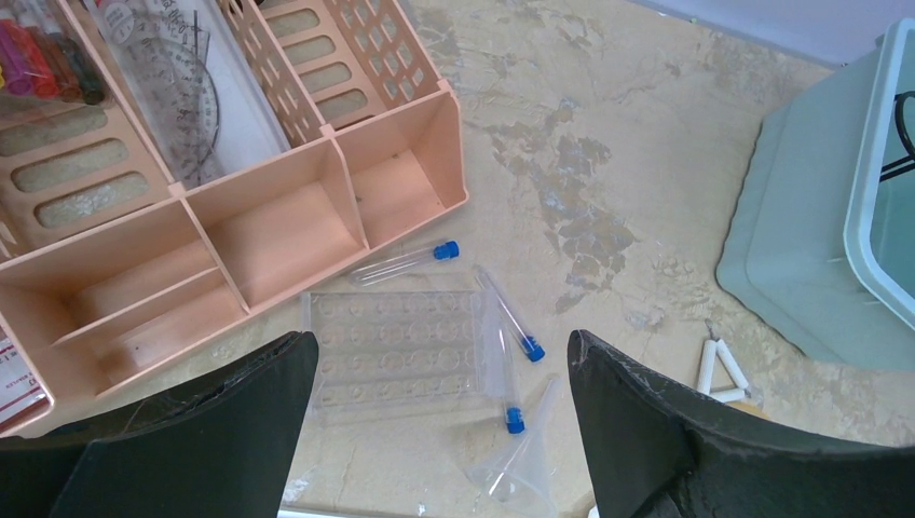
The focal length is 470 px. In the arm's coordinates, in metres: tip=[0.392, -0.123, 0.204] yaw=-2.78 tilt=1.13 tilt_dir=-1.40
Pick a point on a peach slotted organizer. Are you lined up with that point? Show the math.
Peach slotted organizer: pixel (135, 280)
Spot straight below the gripper: (350, 364)
Gap right in the image ~ -0.130 m
Gap up in the image ~ 0.045 m
Image right, in the arm's axes = (cos(yaw), sin(yaw)) = (cos(-2.78), sin(-2.78)) = (-0.935, -0.354)
Image up, in the arm's axes = (-sin(yaw), cos(yaw)) = (0.354, -0.935)
Move = gap right * image right + gap up * image up = -0.130 * (-0.935, -0.354) + 0.045 * (0.354, -0.935) = (0.137, 0.004) m
Goal = tip + move = (0.392, -0.123) + (0.137, 0.004) = (0.529, -0.119) m
Length of the move = sqrt(0.137**2 + 0.004**2) = 0.137 m
Lined up (within 0.02 m)? 0.137 >= 0.02, so no
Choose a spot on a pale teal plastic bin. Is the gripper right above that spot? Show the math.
Pale teal plastic bin: pixel (818, 264)
Spot straight below the gripper: (350, 364)
Gap right in the image ~ 0.335 m
Gap up in the image ~ 0.077 m
Image right, in the arm's axes = (cos(yaw), sin(yaw)) = (cos(-2.78), sin(-2.78)) = (-0.935, -0.354)
Image up, in the arm's axes = (-sin(yaw), cos(yaw)) = (0.354, -0.935)
Move = gap right * image right + gap up * image up = 0.335 * (-0.935, -0.354) + 0.077 * (0.354, -0.935) = (-0.286, -0.191) m
Goal = tip + move = (0.392, -0.123) + (-0.286, -0.191) = (0.106, -0.314) m
Length of the move = sqrt((-0.286)**2 + (-0.191)**2) = 0.344 m
Lined up (within 0.02 m)? 0.344 >= 0.02, so no
